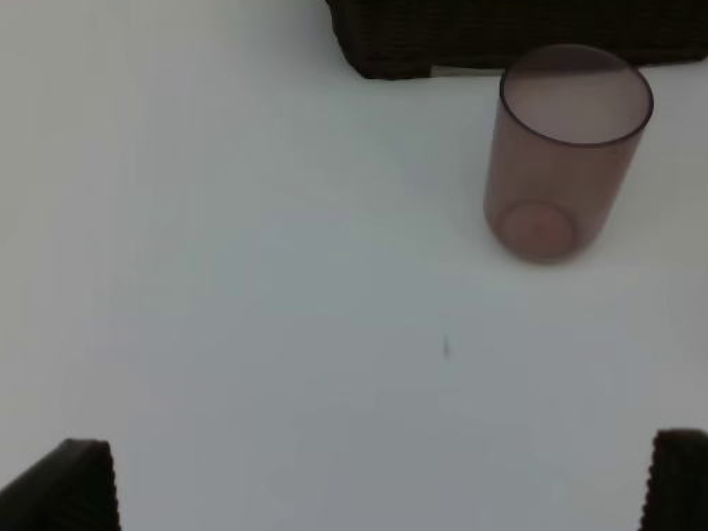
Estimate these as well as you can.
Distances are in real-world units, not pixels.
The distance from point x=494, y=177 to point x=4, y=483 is 271 mm.
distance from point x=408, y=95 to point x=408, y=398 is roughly 219 mm
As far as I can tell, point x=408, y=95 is 538 mm from the camera.
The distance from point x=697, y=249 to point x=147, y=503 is 308 mm.
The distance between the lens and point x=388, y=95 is 538 mm.
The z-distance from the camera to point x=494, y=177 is 427 mm.
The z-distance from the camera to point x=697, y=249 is 457 mm.
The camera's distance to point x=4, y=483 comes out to 380 mm.
